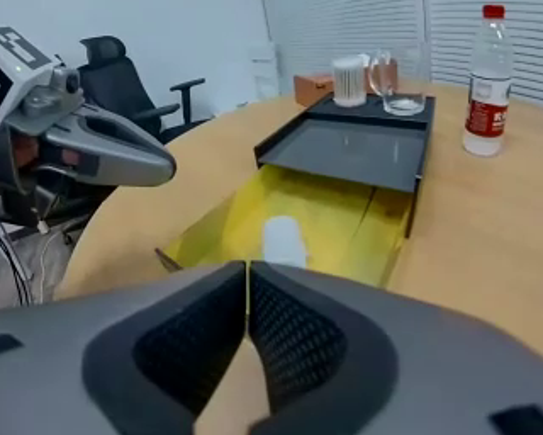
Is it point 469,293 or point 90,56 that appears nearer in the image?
point 469,293

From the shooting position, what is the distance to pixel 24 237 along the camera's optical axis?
158.4cm

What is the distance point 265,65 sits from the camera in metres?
1.553

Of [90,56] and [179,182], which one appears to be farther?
[90,56]

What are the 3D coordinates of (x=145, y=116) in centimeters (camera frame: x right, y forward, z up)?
(-58.7, 102.8, 44.0)

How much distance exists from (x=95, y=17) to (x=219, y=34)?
2.785 ft

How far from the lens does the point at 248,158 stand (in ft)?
1.563

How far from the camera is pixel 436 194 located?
317mm

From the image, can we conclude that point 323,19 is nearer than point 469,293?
No

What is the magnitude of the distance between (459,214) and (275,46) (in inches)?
62.38

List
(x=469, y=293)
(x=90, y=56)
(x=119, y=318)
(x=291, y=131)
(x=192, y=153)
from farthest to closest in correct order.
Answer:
(x=90, y=56), (x=192, y=153), (x=291, y=131), (x=469, y=293), (x=119, y=318)

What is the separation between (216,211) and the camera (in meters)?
0.301

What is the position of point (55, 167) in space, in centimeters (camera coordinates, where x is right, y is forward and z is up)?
(-15.9, 15.1, 2.7)

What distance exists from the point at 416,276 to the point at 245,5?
6.235 feet

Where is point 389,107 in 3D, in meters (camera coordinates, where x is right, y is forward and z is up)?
(0.186, 0.353, 0.159)

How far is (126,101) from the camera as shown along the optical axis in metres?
1.205

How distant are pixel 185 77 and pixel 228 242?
1637 mm

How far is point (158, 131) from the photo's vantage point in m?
1.132

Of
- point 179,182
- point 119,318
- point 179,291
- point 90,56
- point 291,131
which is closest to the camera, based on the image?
point 119,318

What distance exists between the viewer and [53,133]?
5.49 inches

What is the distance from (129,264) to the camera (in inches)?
12.20

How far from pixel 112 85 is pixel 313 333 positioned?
1.554m

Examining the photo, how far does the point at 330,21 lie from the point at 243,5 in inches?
33.14
